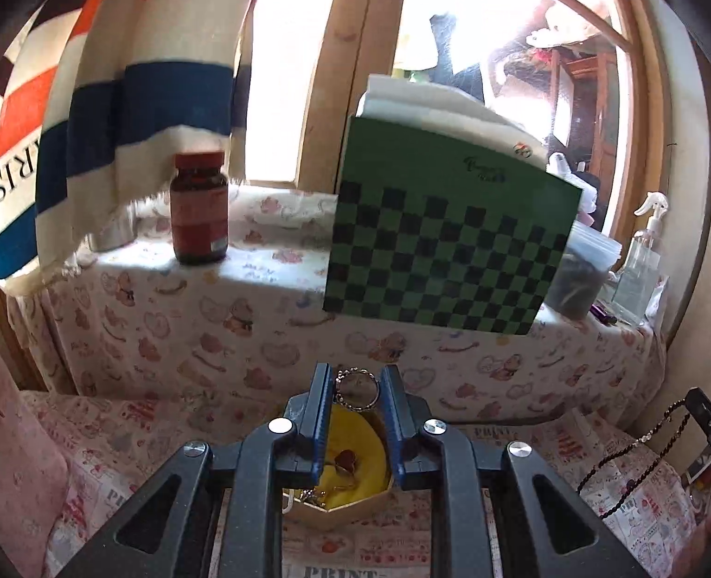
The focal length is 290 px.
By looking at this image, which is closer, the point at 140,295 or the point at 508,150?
the point at 508,150

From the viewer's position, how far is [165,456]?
190 mm

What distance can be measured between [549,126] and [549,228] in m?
0.96

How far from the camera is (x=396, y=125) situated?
0.466 feet

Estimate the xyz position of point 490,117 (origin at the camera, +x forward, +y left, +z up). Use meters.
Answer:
(0.170, -0.103, 0.132)

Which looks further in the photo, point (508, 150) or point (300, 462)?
point (508, 150)

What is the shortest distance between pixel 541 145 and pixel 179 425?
1.392ft

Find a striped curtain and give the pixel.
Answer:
[100, 110]

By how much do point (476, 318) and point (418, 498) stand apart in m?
0.17

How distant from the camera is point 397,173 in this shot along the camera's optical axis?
0.510 feet

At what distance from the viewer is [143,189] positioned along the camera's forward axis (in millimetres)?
174

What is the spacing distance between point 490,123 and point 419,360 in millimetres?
212

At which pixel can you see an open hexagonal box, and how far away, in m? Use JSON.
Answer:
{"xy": [350, 511], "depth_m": 0.159}

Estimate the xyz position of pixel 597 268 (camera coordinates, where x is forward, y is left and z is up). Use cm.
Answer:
(23.0, -26.7, 2.6)

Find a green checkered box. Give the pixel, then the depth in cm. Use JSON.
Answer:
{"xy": [443, 235], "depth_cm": 17.3}

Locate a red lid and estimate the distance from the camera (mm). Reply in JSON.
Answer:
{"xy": [199, 160], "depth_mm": 200}

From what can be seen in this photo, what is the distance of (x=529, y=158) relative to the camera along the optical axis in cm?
17.7

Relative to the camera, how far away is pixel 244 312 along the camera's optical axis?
22.8 centimetres

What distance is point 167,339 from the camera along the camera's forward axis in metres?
0.24

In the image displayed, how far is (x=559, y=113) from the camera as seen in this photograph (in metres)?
0.70

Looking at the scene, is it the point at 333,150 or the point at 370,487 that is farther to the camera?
the point at 333,150
